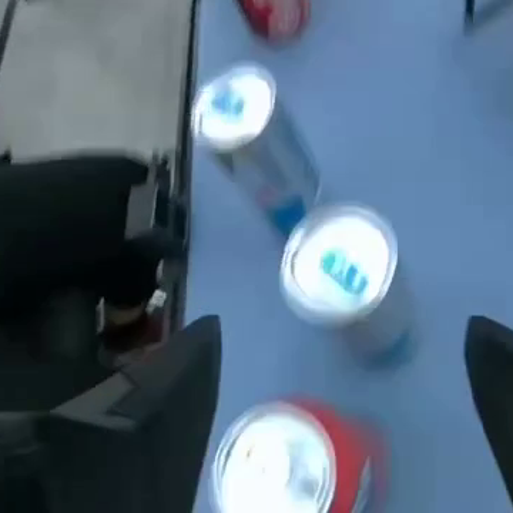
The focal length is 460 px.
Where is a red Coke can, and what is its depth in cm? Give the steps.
Pixel: (282, 27)
Endpoints: (248, 20), (307, 20)
Size in the image = 307 - 248 = 59 px
True size ≈ 5.8 cm
Depth = focal length * true size / size in the image = 460 * 5.8 / 59 = 45.2 cm
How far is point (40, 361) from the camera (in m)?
0.659
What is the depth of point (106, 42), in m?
2.147
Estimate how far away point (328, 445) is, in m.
0.169
